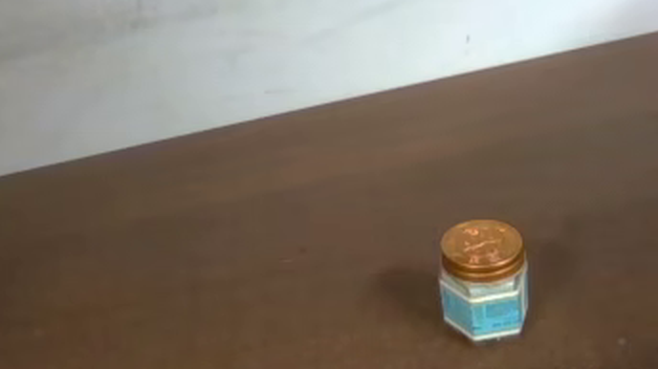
The small jar is approximately 4.0 centimeters in width.
Based on the photo, the length of the small jar is estimated at 6.0 centimeters.
